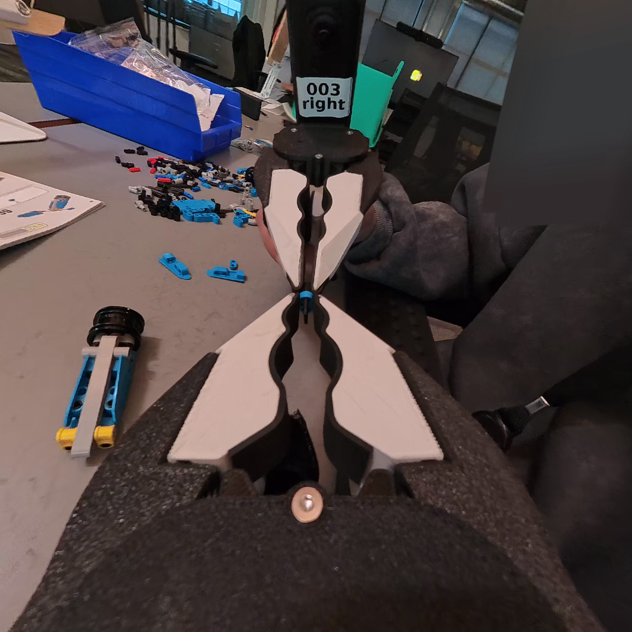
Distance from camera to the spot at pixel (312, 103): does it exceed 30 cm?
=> no
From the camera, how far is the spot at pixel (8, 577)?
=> about 11.0 cm
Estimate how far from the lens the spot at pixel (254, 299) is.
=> about 28.8 cm
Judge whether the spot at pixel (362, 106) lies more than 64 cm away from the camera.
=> yes
